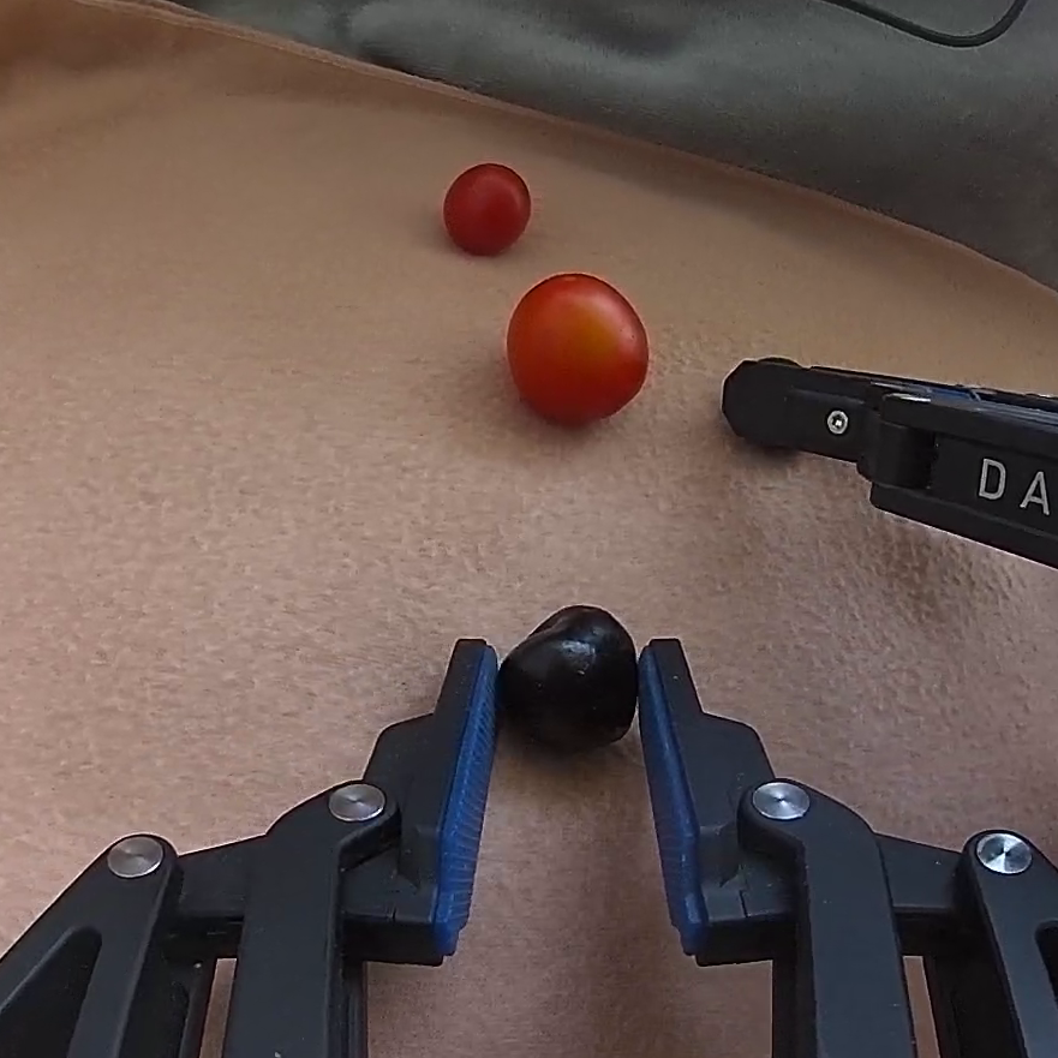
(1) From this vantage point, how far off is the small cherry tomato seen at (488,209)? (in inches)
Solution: 7.5 in
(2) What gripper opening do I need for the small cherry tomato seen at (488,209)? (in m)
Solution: 0.024 m
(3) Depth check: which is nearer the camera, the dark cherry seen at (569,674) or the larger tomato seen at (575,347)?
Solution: the dark cherry
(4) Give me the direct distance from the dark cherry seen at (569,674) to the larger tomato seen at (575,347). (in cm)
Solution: 7.1 cm
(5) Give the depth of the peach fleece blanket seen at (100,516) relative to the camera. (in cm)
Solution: 11.7 cm
